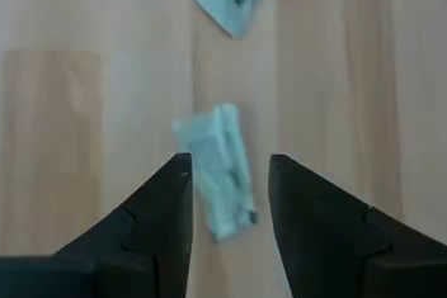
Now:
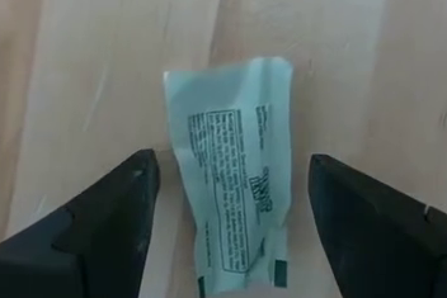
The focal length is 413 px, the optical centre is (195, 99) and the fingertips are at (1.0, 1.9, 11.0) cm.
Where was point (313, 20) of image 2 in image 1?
[241, 81]
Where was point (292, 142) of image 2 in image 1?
[245, 146]
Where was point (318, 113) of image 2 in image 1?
[254, 128]
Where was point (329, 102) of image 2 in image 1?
[258, 121]
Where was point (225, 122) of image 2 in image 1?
[208, 142]
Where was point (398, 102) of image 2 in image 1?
[289, 116]
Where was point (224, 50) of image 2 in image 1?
[200, 105]
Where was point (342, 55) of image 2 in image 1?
[258, 96]
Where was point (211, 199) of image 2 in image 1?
[206, 186]
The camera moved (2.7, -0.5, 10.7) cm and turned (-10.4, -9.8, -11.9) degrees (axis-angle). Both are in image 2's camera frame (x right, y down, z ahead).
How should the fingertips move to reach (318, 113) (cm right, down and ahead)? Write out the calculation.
In image 1: (254, 128)
Lens distortion: too large to triangulate
Depth by eye ~ 9.6 cm
Right of the camera = (x - centre x) * depth / focal length = (318 - 195) * 9.6 / 413 = 2.9 cm
Down from the camera = (y - centre y) * depth / focal length = (113 - 99) * 9.6 / 413 = 0.3 cm
Offset = (right, down, depth) - fingertips = (2.9, 0.3, 9.6) - (1.0, 1.9, 11.0) = (1.9, -1.6, -1.4) cm
Is that point where the fingertips would close? no
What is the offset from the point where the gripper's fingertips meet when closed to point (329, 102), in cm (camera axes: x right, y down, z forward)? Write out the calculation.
In image 1: (258, 121)
Lens distortion: too large to triangulate
Depth by eye ~ 9.5 cm
Right of the camera = (x - centre x) * depth / focal length = (329 - 195) * 9.5 / 413 = 3.1 cm
Down from the camera = (y - centre y) * depth / focal length = (102 - 99) * 9.5 / 413 = 0.1 cm
Offset = (right, down, depth) - fingertips = (3.1, 0.1, 9.5) - (1.0, 1.9, 11.0) = (2.1, -1.8, -1.5) cm
Is that point where the fingertips would close? no
